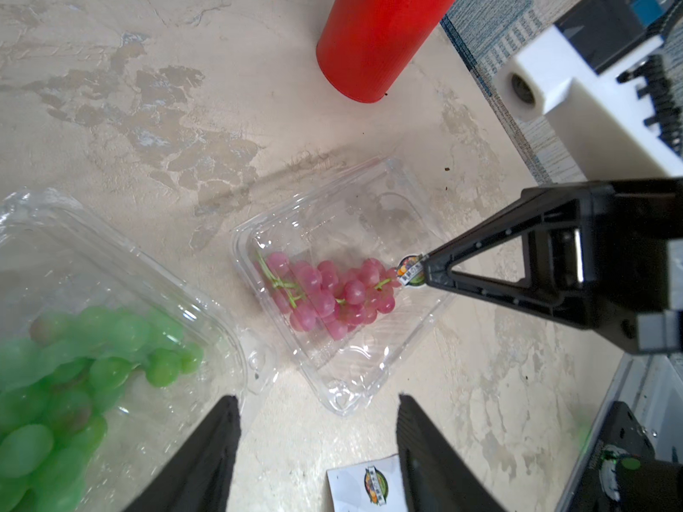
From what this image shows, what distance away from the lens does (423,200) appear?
14.15 inches

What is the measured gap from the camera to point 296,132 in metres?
0.30

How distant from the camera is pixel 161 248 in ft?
0.67

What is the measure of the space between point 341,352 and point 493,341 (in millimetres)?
197

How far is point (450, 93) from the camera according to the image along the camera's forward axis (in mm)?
474

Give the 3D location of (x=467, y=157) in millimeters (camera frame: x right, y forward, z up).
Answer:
(185, 439, 138)

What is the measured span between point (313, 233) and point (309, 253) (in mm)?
21

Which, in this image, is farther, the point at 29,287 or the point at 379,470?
the point at 379,470

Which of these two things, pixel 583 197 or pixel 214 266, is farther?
pixel 214 266

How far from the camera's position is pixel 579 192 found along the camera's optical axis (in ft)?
0.47

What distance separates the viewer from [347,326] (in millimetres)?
232

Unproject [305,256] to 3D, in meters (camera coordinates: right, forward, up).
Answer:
(-0.035, 0.260, 0.000)

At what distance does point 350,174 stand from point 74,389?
27.4 cm

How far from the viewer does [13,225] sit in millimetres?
167

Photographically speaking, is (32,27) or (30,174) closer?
(30,174)

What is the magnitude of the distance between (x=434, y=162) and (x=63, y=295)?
40.3 cm

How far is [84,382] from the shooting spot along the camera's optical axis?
13.2cm

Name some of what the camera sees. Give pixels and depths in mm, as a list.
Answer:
- red cup [371,48]: 305 mm
